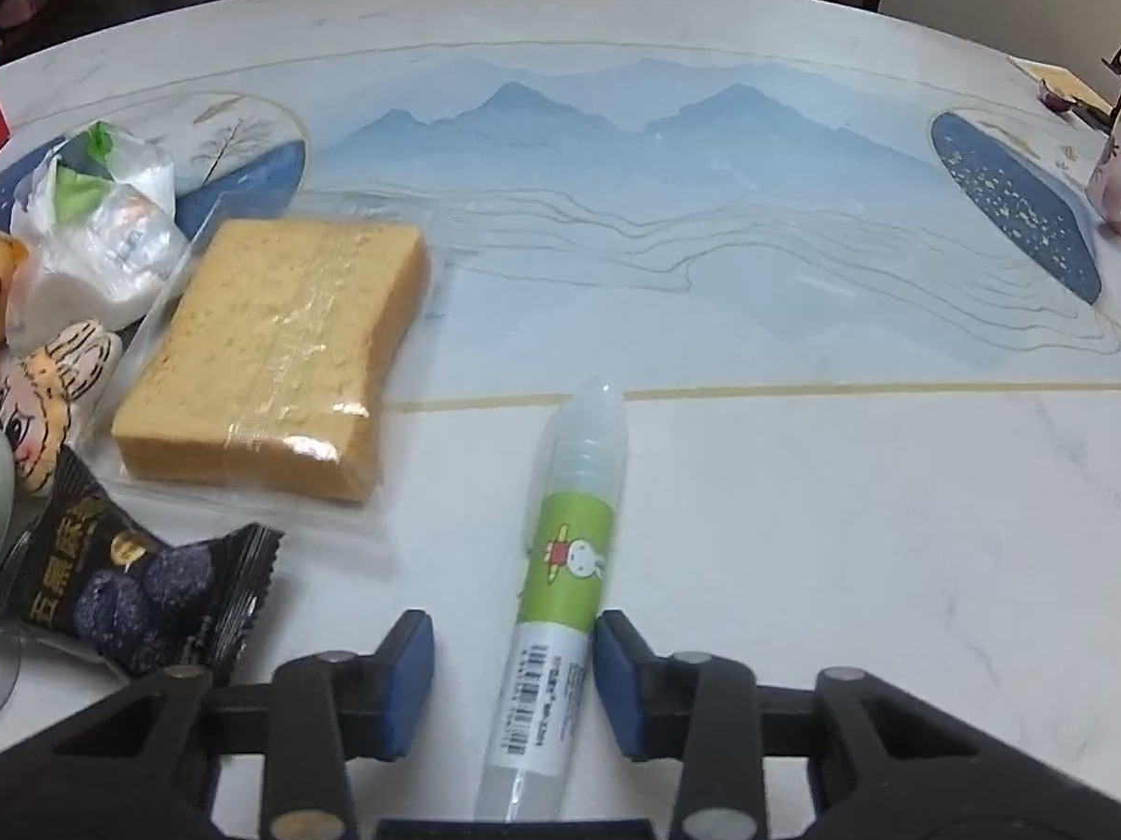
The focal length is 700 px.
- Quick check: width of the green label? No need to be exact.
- About 0.02 metres
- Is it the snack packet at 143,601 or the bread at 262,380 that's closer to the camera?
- The snack packet
